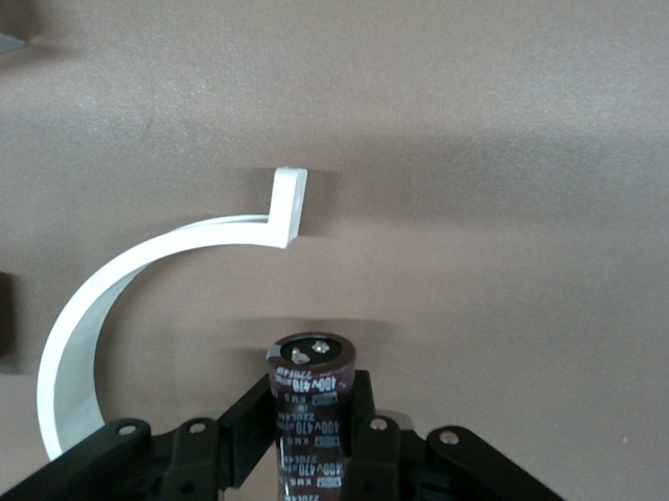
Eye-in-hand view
The electrolytic capacitor @ (312,402) appears at a camera distance of 0.13 m.
The distance from the camera to pixel (520,87) is 0.14 m.
Between pixel (210,218) and pixel (351,379), the lens is nearest to pixel (351,379).
